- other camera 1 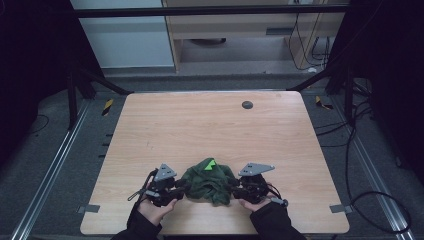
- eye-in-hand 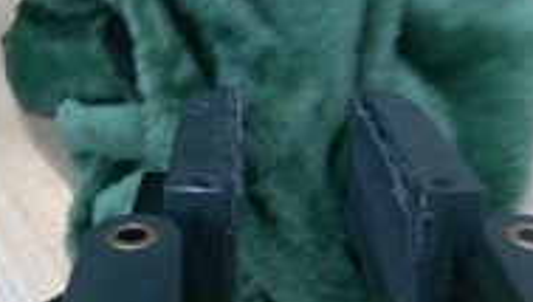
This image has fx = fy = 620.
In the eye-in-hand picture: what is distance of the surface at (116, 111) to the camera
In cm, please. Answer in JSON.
{"estimate_cm": 13.0}
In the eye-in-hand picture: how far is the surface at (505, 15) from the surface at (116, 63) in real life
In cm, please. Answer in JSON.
{"estimate_cm": 8.5}
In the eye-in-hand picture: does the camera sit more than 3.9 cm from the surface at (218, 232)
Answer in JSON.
{"estimate": true}
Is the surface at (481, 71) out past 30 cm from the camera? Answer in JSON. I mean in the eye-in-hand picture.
{"estimate": false}
